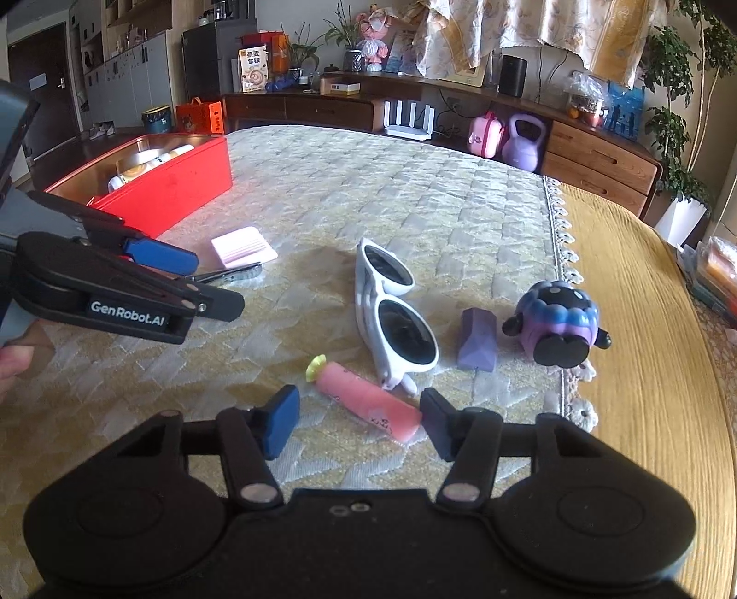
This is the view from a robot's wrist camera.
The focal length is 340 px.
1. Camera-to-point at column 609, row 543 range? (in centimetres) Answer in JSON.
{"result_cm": 3.5}
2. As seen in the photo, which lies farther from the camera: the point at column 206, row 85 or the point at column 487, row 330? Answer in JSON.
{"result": "point at column 206, row 85"}
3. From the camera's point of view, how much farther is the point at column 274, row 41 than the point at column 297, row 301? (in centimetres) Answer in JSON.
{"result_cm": 142.4}
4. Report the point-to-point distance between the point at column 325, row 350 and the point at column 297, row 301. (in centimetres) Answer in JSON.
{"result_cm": 4.4}
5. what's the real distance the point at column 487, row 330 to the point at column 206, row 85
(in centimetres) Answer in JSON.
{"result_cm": 255.0}
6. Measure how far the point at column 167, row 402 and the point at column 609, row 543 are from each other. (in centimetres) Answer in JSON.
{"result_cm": 18.8}
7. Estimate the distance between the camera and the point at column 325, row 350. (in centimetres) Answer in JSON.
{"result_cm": 18.8}
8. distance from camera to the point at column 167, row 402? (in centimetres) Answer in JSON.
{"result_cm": 15.7}
